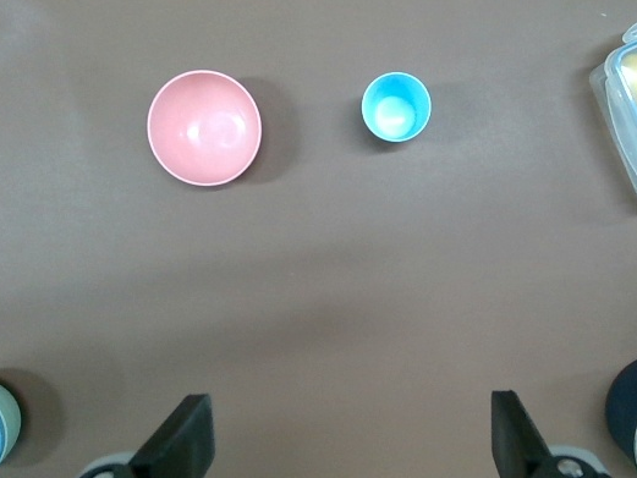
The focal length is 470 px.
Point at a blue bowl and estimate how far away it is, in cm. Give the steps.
Position in the image: (395, 102)
Endpoints: (396, 72), (396, 141)
Size in the image = 141 - 72 = 69 px
Real size ≈ 8.7 cm
Depth = focal length × real size / size in the image = 470 × 8.7 / 69 = 59.3 cm
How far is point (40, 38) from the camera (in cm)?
59.4
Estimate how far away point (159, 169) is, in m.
0.61
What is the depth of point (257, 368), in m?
0.63
